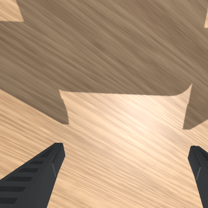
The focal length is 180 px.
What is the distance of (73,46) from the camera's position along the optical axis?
95 mm

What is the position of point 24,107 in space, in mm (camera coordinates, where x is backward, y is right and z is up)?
(-117, -47, -2)

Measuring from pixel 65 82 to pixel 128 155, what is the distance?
64 millimetres

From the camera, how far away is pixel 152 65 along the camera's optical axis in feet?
0.303

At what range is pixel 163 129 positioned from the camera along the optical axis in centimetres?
11.0

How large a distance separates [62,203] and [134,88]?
121mm

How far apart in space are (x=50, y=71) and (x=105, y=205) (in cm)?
12.0

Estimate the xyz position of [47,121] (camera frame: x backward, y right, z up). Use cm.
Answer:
(-11.9, -3.5, -1.1)

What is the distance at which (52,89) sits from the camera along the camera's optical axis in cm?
10.8

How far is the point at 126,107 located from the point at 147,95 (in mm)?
15

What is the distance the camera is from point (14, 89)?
4.41 inches

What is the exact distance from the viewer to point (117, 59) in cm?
9.4

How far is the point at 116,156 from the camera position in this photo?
4.94 inches

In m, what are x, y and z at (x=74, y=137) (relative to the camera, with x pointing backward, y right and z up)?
(-0.123, -0.019, -0.022)

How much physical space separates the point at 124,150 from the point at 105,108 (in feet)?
0.113

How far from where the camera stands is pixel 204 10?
0.252 feet

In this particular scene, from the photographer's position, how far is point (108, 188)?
0.143m
